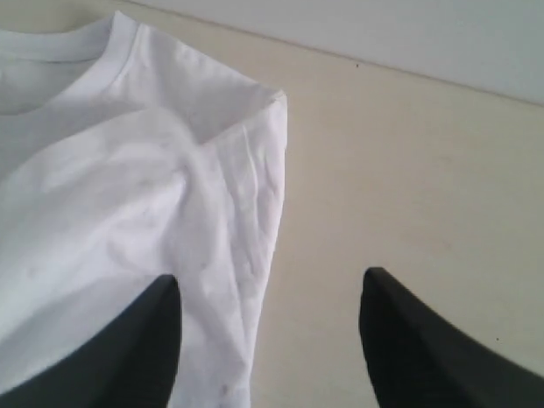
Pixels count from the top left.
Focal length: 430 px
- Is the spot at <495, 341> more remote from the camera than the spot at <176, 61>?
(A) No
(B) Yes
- (A)
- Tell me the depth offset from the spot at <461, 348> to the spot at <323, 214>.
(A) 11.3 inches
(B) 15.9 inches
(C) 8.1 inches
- (C)
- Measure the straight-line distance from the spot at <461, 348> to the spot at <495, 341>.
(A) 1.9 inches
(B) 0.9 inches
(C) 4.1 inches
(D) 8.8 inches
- (D)
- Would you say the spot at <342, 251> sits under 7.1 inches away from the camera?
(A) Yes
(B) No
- (B)
